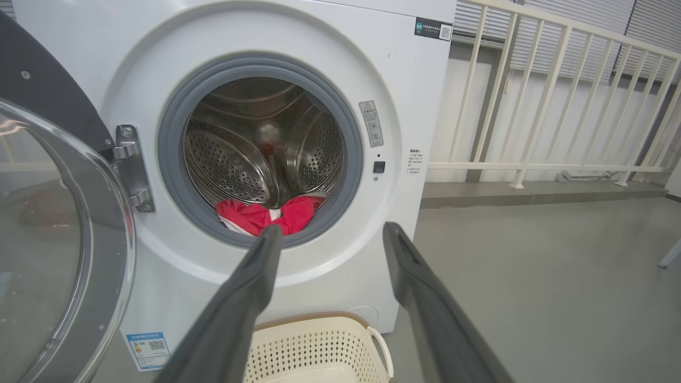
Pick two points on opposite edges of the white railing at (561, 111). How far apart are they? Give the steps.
Actual span: about 85.7 cm
Edges: (549, 169), (581, 22)
Apparent span = sqrt((581 - 549)^2 + (169 - 22)^2) = 150 px
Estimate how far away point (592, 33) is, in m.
1.368
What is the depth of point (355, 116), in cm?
44.1
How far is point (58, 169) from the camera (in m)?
0.243
